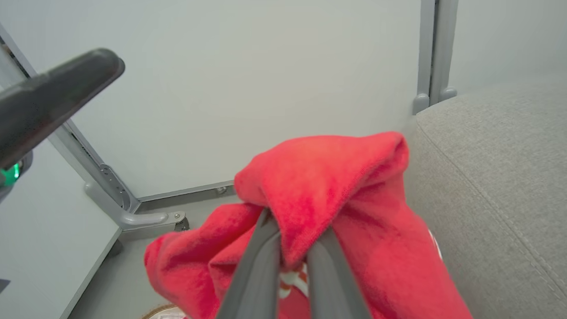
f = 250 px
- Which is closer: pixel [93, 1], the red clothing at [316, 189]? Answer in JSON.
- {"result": "red clothing at [316, 189]"}
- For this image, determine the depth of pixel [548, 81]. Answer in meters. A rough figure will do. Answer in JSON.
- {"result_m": 0.34}
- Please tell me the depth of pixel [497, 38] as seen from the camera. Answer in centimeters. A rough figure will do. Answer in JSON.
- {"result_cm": 58}
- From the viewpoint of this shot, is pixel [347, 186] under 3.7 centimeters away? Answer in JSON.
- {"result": false}
